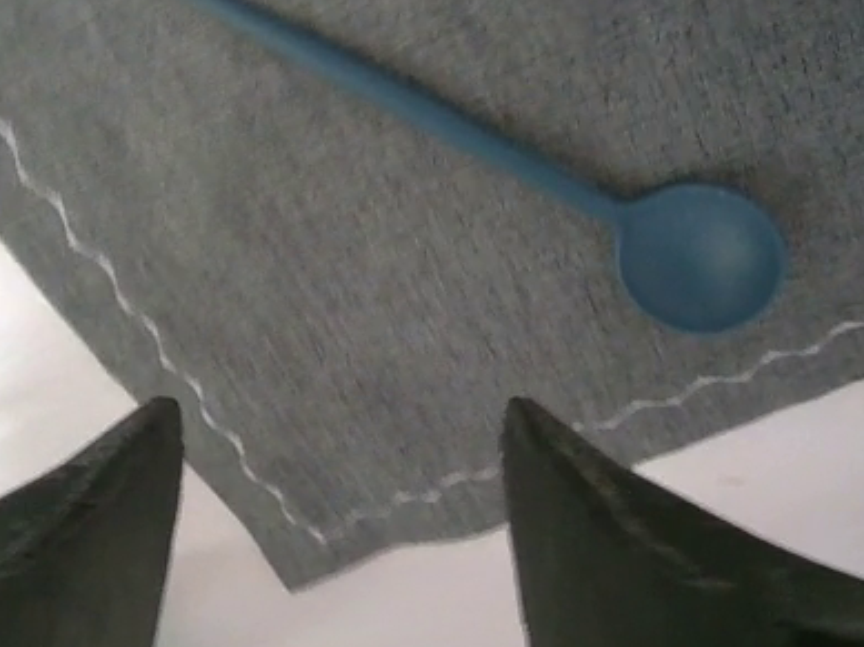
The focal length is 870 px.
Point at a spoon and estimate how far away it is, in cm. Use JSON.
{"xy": [702, 259], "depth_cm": 23.1}
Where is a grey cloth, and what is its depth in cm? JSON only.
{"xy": [820, 36], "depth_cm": 21.3}
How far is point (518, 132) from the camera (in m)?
0.229
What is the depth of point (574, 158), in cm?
23.2
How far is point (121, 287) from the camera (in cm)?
26.1
